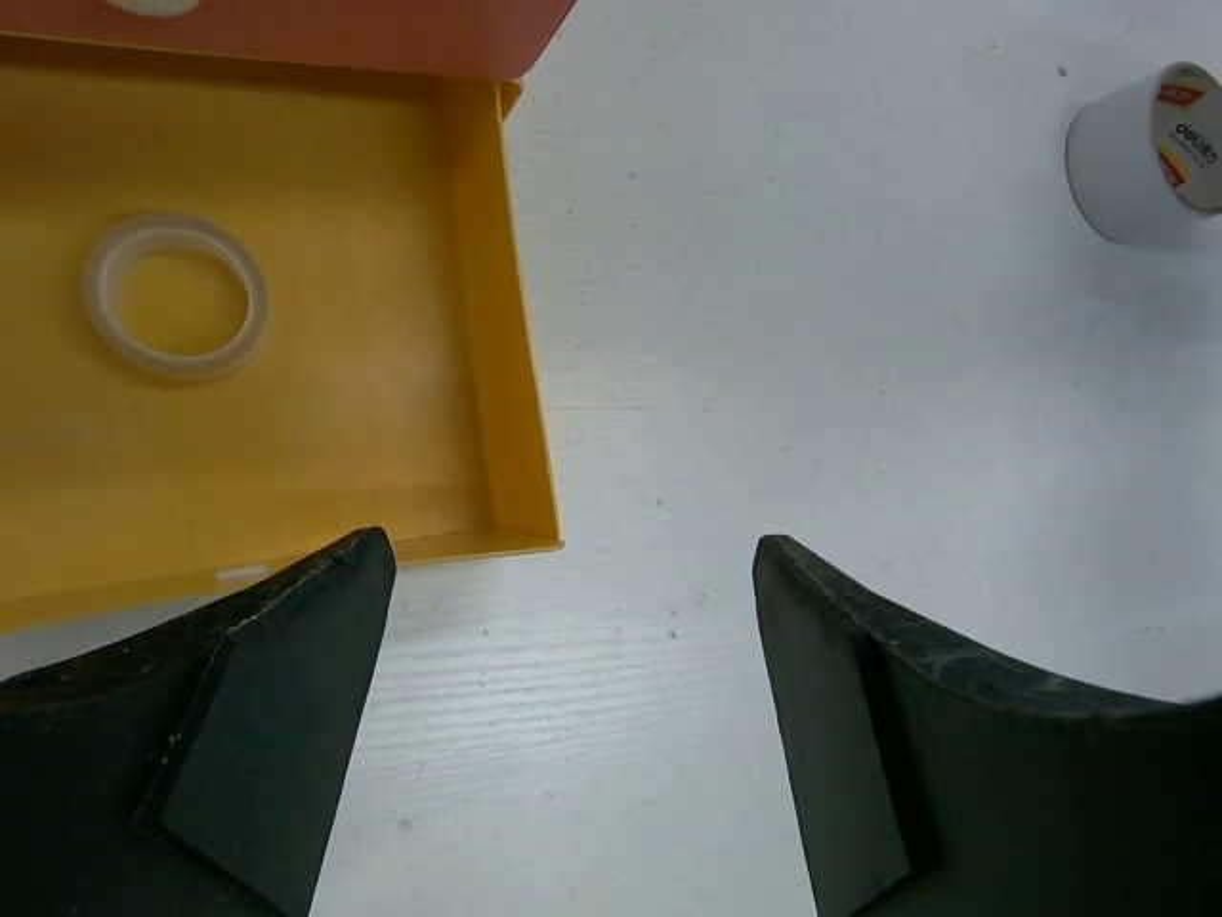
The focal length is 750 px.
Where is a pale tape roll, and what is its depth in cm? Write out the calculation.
Position in the image: (149, 234)
Edges: (141, 366), (212, 224)
Span in the image = sqrt((212 - 141)^2 + (366 - 224)^2) = 159 px
Actual span: about 5.3 cm
Depth = focal length * actual span / span in the image = 750 * 5.3 / 159 = 25.0 cm
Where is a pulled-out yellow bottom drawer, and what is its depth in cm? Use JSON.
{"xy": [384, 409], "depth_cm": 27.0}
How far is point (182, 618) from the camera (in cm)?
9.8
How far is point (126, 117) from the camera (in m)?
0.241
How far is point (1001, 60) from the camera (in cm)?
40.7
